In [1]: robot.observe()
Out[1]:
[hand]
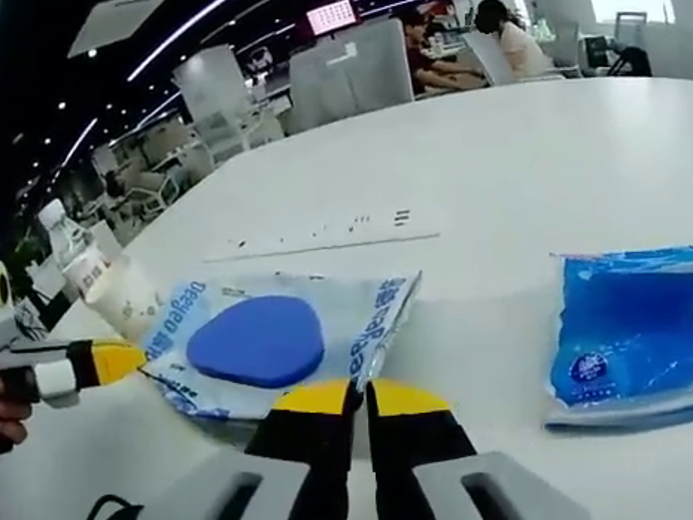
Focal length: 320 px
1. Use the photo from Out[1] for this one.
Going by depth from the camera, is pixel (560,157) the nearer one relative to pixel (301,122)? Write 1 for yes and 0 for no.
1
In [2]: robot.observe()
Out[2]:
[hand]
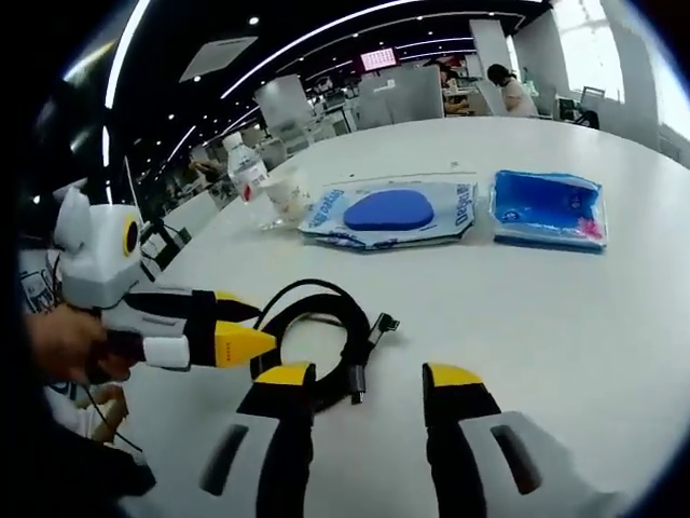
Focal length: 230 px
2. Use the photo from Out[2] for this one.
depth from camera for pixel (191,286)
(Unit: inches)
Estimated at 13.2 in.
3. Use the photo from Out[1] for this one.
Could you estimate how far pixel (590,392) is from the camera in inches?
The camera is 3.9 in from pixel (590,392).
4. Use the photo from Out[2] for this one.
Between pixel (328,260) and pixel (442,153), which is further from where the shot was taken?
Pixel (442,153), it's more distant.
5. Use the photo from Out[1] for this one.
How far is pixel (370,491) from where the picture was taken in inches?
About 4.7 in from the camera.
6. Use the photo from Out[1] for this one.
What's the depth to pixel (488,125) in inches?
Close to 16.8 in.
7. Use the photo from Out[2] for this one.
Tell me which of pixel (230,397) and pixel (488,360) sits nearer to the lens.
Pixel (488,360) is in front.
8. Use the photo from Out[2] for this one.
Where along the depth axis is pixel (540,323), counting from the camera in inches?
Around 5.1 in.
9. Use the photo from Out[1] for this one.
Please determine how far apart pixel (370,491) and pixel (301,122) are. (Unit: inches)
roughly 43.1 in
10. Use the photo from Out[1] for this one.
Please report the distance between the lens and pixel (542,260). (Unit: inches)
It's about 7.6 in away.
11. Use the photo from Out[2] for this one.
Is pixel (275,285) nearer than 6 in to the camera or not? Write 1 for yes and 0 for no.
0
